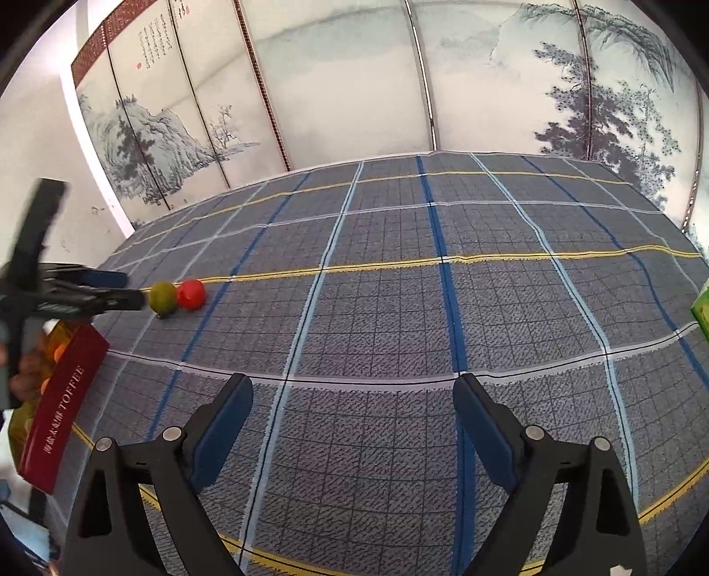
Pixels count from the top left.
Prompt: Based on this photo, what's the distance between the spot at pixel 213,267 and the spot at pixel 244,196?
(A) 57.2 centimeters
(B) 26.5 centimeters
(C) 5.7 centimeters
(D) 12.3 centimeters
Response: B

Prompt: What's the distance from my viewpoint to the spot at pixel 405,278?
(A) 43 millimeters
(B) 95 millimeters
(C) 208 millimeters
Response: C

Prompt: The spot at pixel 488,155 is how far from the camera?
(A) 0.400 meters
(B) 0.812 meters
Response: A

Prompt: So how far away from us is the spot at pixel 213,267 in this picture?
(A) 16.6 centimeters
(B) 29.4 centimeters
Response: B

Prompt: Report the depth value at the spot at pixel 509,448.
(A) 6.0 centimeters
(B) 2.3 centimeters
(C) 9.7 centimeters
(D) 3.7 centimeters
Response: A

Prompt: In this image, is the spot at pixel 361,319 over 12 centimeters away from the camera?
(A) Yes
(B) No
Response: A

